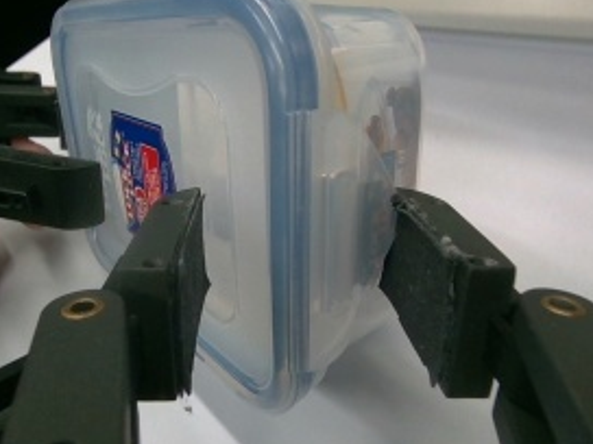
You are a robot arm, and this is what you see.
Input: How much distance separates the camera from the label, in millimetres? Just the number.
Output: 143
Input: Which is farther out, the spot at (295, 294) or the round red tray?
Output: Round red tray not found
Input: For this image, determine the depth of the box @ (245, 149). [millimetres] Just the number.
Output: 90
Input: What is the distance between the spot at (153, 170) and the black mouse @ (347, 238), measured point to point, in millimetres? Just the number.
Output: Can't see any black mouse
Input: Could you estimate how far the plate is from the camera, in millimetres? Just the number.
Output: Plate not found
